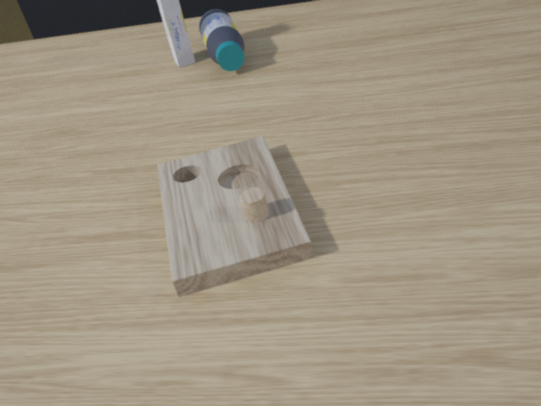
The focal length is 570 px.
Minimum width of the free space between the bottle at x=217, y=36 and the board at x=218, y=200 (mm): 169
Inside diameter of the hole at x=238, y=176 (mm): 33
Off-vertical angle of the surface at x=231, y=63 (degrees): 0
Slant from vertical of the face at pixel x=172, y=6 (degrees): 0
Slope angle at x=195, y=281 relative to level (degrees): 90
